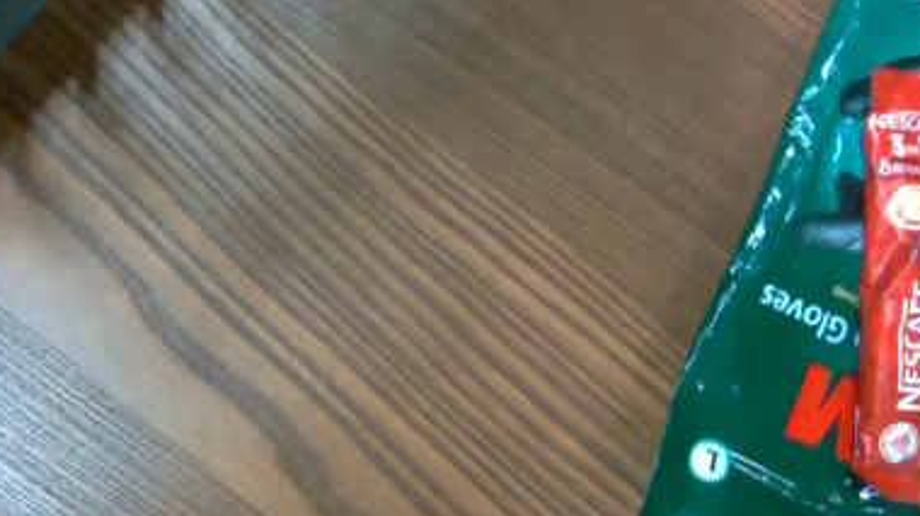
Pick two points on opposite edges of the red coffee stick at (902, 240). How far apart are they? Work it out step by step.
Real span ~ 15.4 cm
Edge pixels: (892, 499), (910, 73)
Apparent span = sqrt((910 - 892)**2 + (499 - 73)**2) = 426 px
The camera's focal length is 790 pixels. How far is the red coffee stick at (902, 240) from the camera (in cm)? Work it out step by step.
Depth = focal length * real span / apparent span = 790 * 15.4 / 426 = 28.6 cm
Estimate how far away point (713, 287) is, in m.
0.301
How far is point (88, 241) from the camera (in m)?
0.300
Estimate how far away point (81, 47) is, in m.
0.303
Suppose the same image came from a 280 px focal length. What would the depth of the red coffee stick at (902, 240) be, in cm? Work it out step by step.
Depth = focal length * real span / apparent span = 280 * 15.4 / 426 = 10.1 cm
